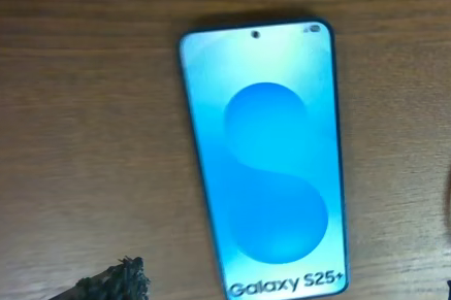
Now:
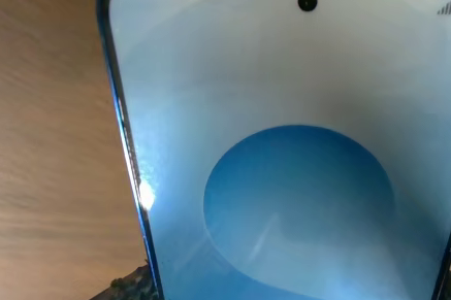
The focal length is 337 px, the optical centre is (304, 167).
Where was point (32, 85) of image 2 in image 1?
[146, 167]
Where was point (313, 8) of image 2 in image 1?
moved
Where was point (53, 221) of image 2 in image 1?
[185, 296]
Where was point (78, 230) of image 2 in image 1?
out of view
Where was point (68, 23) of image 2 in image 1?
[165, 101]
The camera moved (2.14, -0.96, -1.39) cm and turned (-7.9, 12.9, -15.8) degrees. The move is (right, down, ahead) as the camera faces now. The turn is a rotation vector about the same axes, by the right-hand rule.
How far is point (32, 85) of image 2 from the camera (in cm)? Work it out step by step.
Same point in image 1: (146, 167)
Lens distortion: small
Without the rotation = (146, 167) rotated by (7.9, -12.9, 15.8) degrees = (51, 55)
Parallax in y = 55 - 85 = -30 px
Pixels from centre = 55 - 167 = -112 px
Depth = (focal length · move down - pixels from centre · move ahead) / parallax = (337 · (-0.96) - (-112) · (-1.39)) / (-30) = (-323.52 - 155.68) / (-30) = -479.2 / (-30) = 16.0 cm
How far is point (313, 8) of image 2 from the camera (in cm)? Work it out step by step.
Same point in image 1: it moved, so can't triangulate
Depth ≈ 5.9 cm
